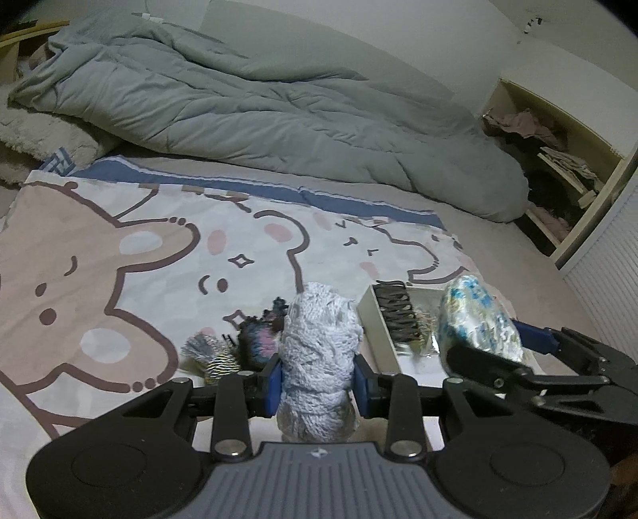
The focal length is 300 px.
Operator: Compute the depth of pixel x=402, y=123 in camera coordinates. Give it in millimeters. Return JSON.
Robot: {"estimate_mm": 930}
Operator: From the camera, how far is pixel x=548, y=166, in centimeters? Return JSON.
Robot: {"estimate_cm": 100.1}
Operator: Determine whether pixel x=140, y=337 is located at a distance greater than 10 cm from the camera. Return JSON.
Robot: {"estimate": true}
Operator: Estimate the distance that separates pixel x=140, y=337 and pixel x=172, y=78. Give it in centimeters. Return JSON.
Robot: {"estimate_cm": 62.0}
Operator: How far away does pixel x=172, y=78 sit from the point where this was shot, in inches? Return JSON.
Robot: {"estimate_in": 20.0}
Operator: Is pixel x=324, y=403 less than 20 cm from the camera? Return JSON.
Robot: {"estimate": true}
